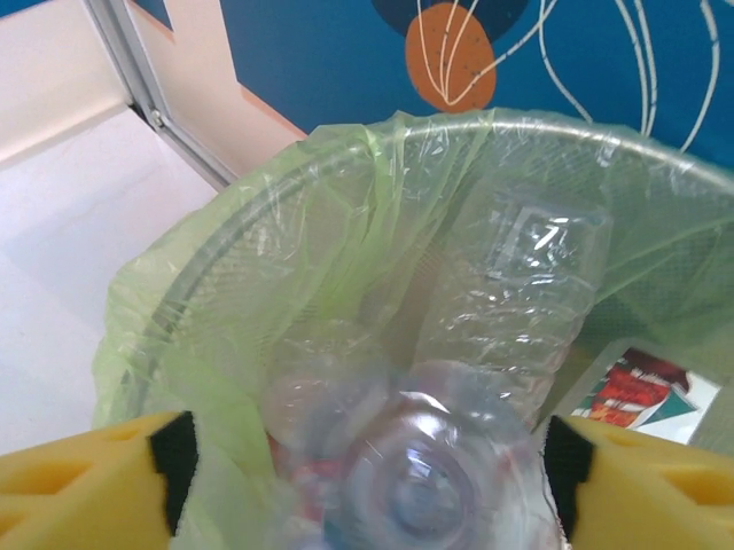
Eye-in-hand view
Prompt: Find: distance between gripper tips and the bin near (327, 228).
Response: It's 0.104 m.

